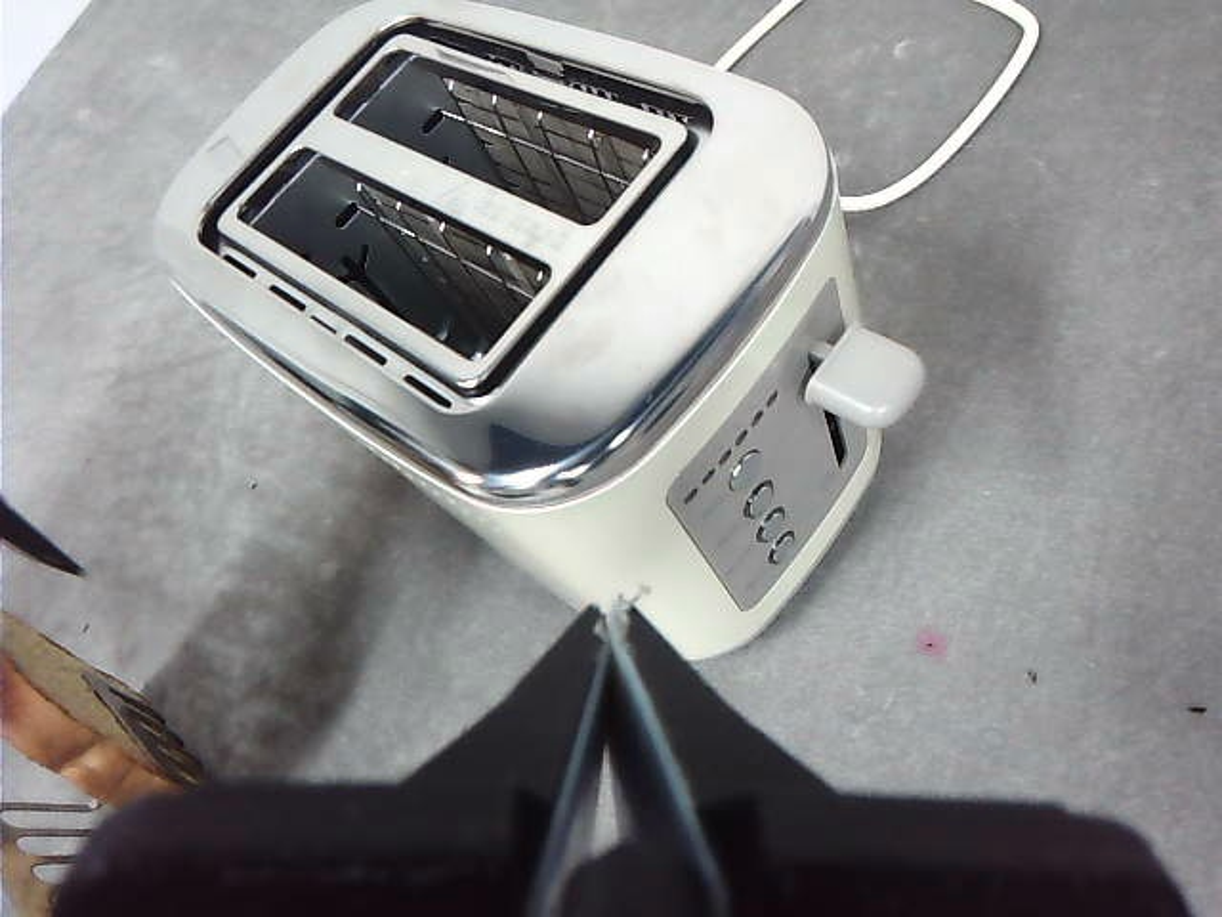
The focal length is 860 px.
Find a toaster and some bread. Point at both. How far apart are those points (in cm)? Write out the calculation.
Toaster: at (571, 287), depth ≈ 24.3 cm
Bread: at (58, 719), depth ≈ 30.7 cm
Gap in the image plane ≈ 23.4 cm
Depth gap = 30.7 − 24.3 = 6.4 cm
Distance = √(gap in the image plane² + depth gap²) = √(23.4² + 6.4²) = 24.3 cm
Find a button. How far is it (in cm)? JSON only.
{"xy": [747, 470], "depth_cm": 26.3}
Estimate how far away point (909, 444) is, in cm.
38.4
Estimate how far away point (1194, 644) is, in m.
0.313
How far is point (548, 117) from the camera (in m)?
0.298
